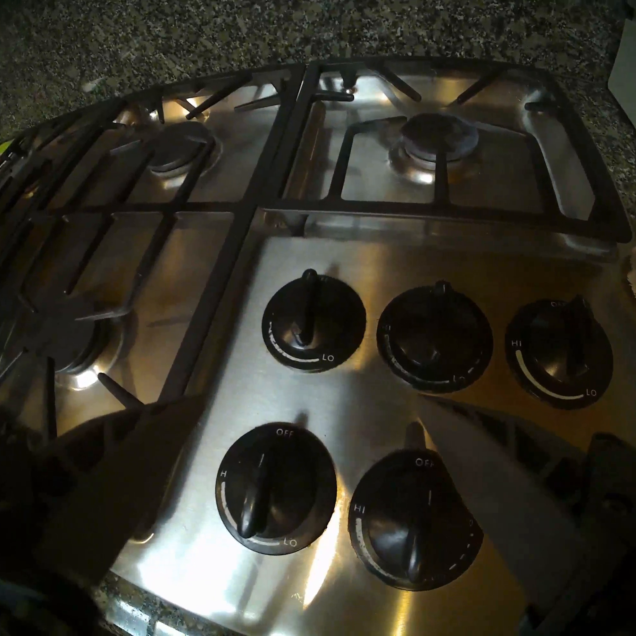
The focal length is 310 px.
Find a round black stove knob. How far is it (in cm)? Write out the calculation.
Position in the image: (275, 478)
Edge pixels: (269, 424), (282, 554)
Span in pixels = √((282 − 269)² + (554 − 424)²) = 131 px
True span ≈ 6.8 cm
Distance = focal length × true span / span in pixels = 310 × 6.8 / 131 = 16.1 cm
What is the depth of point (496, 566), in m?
0.13
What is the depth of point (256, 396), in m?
0.19
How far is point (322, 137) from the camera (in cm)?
28.1
